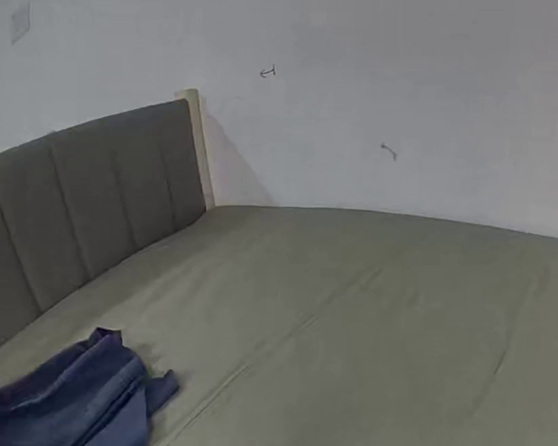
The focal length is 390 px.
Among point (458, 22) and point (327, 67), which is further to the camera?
point (327, 67)

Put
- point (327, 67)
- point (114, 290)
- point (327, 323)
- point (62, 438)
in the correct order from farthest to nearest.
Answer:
point (327, 67) → point (114, 290) → point (327, 323) → point (62, 438)

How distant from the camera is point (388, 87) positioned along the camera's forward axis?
897 millimetres

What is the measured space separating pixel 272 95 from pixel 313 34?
0.204 metres

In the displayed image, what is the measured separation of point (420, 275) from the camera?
2.135 ft

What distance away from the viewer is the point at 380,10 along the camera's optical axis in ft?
2.764

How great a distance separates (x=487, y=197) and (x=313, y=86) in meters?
0.523

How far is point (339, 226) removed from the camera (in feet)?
3.078

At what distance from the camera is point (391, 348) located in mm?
473

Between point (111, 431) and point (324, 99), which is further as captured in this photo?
point (324, 99)

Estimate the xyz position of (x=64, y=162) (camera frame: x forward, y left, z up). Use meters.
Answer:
(0.812, 0.485, 0.162)

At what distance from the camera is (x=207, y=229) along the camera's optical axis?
105.8cm

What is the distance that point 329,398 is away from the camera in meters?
0.407

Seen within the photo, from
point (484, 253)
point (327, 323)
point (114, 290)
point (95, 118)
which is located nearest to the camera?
point (327, 323)

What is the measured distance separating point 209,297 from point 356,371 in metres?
0.327

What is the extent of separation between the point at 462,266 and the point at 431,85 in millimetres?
447

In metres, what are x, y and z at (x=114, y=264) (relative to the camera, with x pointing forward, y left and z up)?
(0.937, 0.420, -0.082)

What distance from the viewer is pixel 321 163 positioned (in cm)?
106.0

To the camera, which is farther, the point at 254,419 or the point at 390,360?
the point at 390,360

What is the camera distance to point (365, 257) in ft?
2.470

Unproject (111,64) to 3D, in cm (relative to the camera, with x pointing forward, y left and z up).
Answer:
(133.8, 63.5, 62.1)

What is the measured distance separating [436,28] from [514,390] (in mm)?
786

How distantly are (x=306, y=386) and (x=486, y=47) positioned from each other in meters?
0.801
